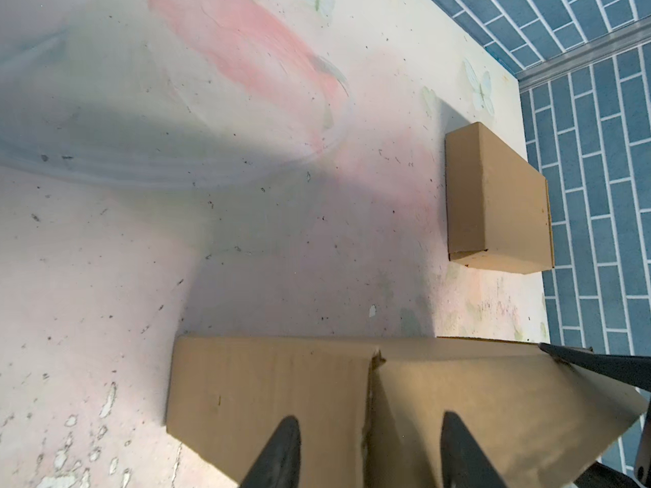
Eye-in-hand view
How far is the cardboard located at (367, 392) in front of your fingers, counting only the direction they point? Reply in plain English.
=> Moving straight along its axis, the tool tip reaches the level of the cardboard located at (367, 392) after 8 mm.
